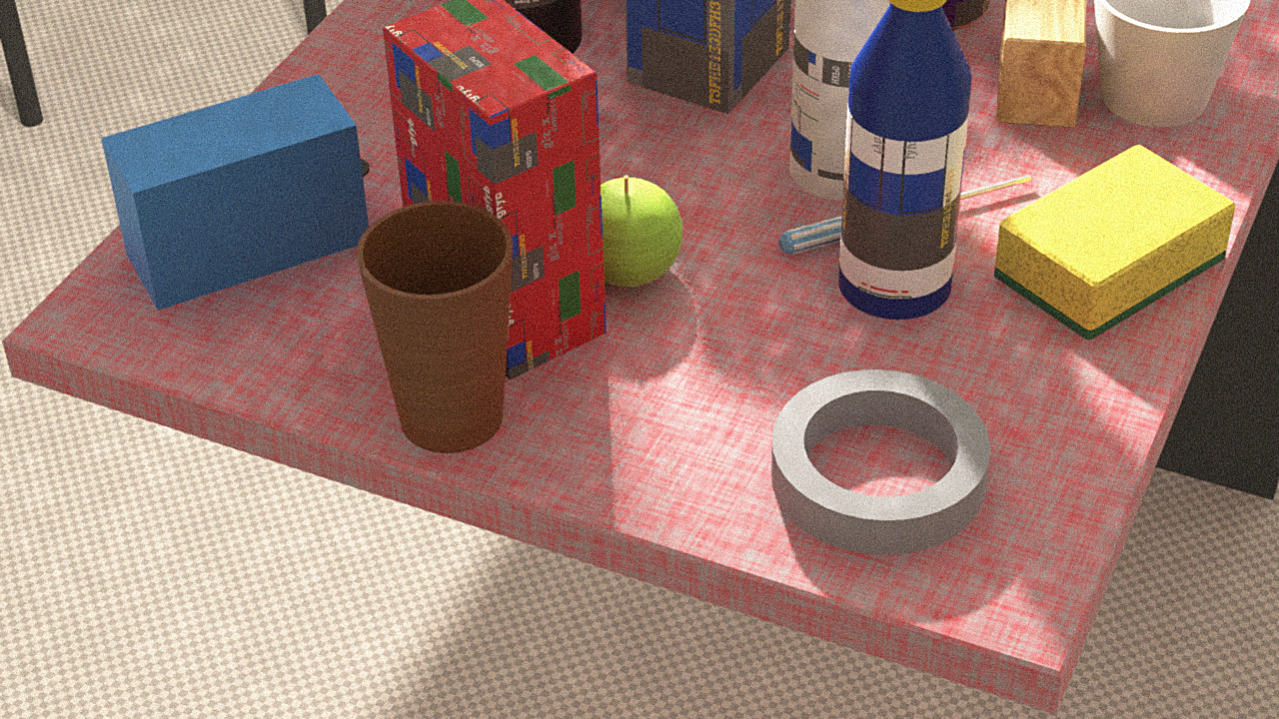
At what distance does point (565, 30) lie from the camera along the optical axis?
1386mm

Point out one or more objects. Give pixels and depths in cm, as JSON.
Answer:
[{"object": "block", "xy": [1041, 62], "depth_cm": 130.7}, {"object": "sponge", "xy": [1113, 241], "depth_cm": 119.3}]

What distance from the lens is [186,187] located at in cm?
118.5

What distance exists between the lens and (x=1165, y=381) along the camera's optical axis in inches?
45.96

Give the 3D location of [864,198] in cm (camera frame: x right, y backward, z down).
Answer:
(11.7, -116.4, -8.4)

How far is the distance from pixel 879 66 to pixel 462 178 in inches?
8.51

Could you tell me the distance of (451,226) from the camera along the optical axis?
1115mm

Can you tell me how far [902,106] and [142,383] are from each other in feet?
1.389

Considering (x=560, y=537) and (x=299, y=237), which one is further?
(x=299, y=237)

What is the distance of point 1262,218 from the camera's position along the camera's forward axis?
2.076m

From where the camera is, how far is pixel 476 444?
113.8cm

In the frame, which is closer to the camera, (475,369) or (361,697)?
(475,369)

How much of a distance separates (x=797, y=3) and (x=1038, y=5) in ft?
0.577

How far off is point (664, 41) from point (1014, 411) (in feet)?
1.115

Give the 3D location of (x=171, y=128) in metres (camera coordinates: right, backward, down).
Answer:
(-0.254, -1.214, -0.126)

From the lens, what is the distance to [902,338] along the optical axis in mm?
1197

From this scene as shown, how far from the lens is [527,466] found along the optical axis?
1.128 meters
